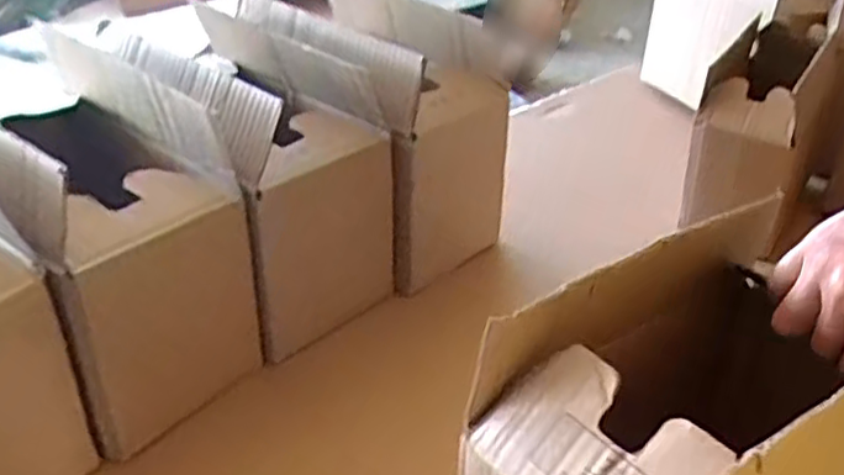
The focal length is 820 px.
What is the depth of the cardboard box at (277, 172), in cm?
68.6
